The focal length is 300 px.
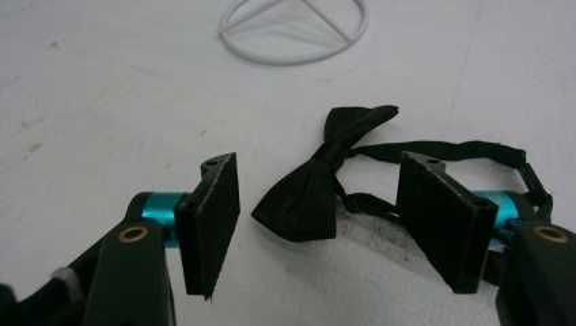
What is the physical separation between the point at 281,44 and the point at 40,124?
0.205m

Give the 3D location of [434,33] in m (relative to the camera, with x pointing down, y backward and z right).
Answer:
(-0.107, -0.242, 0.121)

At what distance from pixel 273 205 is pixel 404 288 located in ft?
0.245

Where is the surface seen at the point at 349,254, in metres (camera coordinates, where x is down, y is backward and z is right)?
(0.047, -0.149, 0.031)

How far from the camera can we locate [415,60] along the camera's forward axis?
0.740 ft

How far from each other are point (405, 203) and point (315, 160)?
0.070 metres

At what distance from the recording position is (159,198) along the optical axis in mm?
78

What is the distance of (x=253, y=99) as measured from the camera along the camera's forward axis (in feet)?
0.722

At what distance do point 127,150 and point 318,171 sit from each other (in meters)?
0.138

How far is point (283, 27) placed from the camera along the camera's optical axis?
0.884ft

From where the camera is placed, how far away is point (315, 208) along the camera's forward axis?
0.481 feet

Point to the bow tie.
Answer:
(303, 204)

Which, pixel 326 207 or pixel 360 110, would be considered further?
pixel 360 110

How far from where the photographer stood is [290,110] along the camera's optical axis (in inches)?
8.27

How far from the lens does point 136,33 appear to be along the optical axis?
294 millimetres

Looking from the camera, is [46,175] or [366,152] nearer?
[366,152]

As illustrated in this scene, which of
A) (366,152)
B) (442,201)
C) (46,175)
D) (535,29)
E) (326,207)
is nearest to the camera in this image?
(442,201)

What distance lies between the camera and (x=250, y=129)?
0.668 feet
